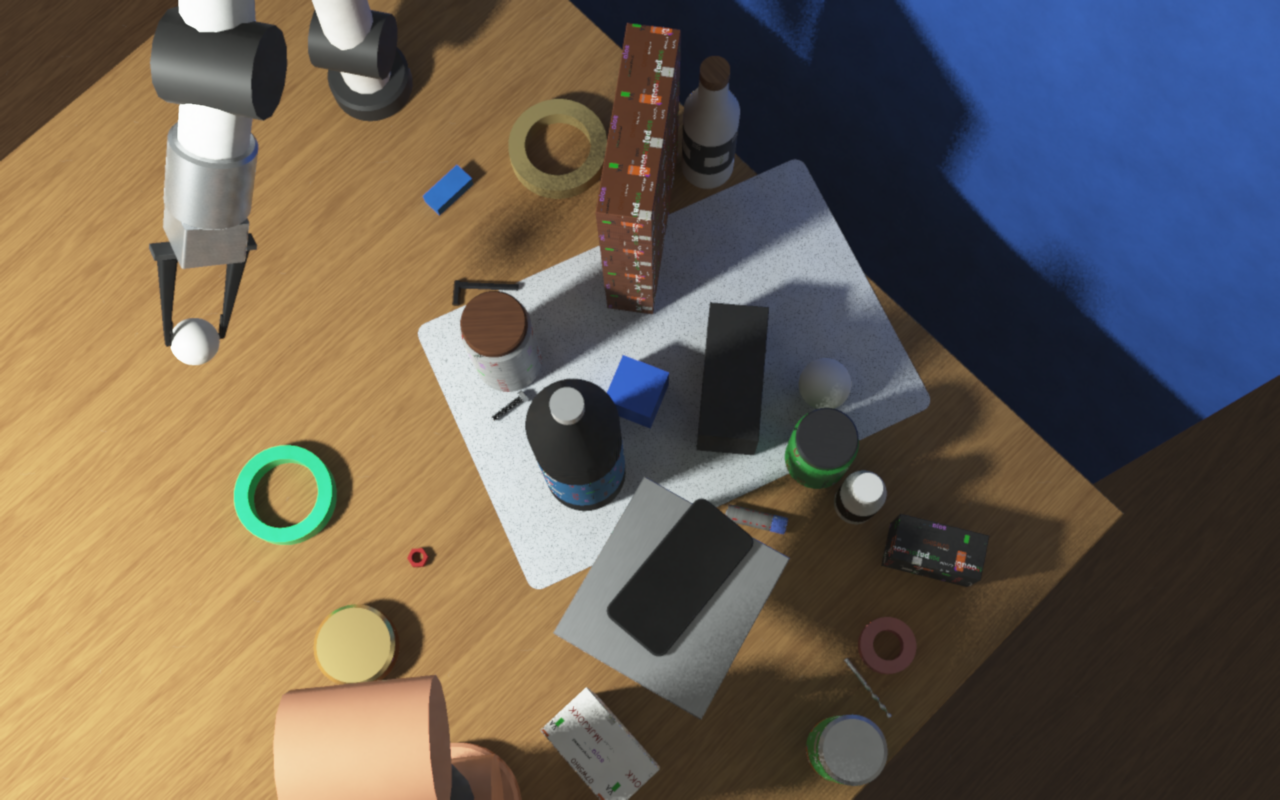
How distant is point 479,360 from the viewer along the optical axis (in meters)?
1.40

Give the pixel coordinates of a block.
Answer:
(448, 190)

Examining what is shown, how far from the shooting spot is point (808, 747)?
139.2 cm

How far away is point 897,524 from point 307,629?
63.4cm

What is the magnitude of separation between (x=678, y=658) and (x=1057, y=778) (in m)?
1.05

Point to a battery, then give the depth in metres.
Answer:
(757, 519), 1.460 metres

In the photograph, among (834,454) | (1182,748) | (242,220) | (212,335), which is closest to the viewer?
(242,220)

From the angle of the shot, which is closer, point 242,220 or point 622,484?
point 242,220

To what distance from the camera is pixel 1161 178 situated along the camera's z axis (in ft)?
4.44

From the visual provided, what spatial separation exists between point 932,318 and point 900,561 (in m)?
0.76

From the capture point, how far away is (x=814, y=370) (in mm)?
1463

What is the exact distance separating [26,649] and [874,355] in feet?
3.19

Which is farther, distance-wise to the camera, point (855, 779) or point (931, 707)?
point (931, 707)

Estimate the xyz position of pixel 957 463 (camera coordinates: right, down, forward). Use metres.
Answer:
(0.347, 0.069, 1.490)

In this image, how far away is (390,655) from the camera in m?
1.42

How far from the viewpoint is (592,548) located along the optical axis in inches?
57.96

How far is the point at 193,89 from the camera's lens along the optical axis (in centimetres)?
101.5

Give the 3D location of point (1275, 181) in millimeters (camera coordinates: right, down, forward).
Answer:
(569, -196, 1222)

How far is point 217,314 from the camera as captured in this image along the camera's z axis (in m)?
1.54
